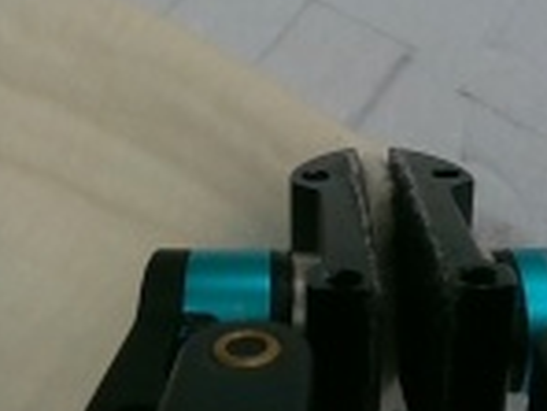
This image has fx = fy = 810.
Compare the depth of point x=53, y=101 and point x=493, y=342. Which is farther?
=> point x=53, y=101
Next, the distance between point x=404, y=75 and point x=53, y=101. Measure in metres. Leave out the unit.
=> 0.057
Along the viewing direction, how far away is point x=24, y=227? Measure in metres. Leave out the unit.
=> 0.122
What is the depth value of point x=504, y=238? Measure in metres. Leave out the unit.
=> 0.114
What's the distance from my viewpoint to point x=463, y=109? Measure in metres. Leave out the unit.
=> 0.124
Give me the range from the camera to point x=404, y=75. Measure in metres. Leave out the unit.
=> 0.127
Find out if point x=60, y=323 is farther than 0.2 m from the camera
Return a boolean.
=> false
